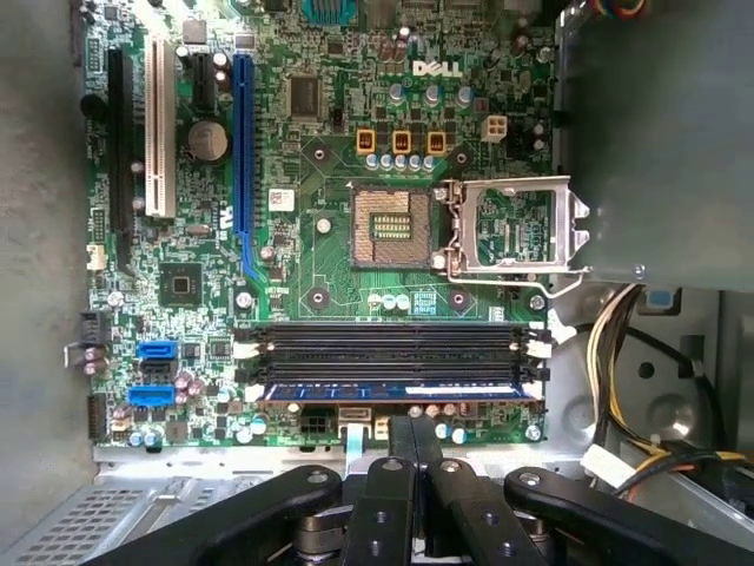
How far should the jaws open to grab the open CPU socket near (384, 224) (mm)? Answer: 41 millimetres
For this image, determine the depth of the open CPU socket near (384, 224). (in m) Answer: 0.248 metres
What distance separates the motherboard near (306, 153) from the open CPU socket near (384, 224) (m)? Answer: 0.055 metres
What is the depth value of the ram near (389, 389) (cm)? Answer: 23.5 centimetres
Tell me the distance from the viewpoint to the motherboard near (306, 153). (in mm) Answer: 245 millimetres
